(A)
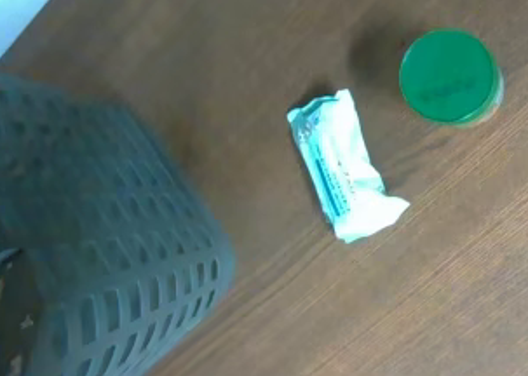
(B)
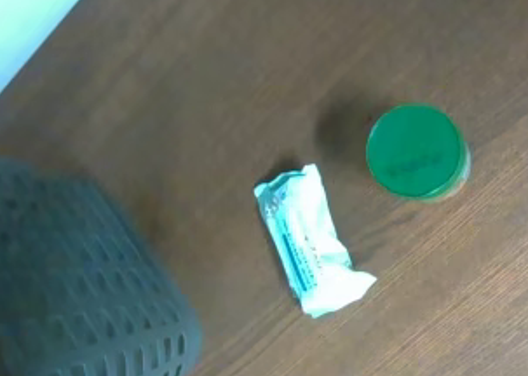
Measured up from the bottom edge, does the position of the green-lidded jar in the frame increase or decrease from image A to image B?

decrease

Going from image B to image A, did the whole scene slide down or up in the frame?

up

